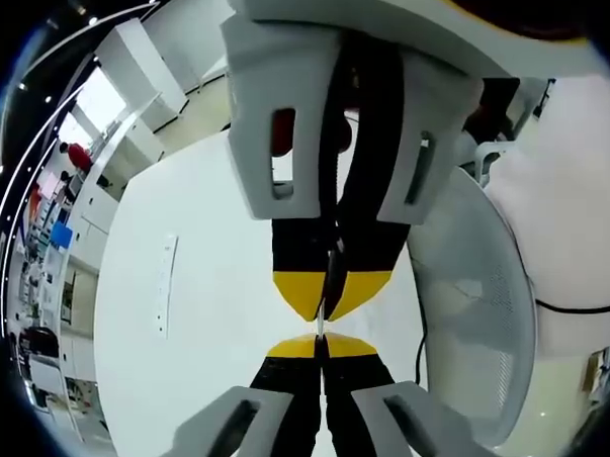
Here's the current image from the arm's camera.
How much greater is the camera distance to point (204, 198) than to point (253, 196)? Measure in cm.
50.9
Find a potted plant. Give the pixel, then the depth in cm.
Not in frame.
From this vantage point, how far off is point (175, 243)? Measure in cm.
53.2
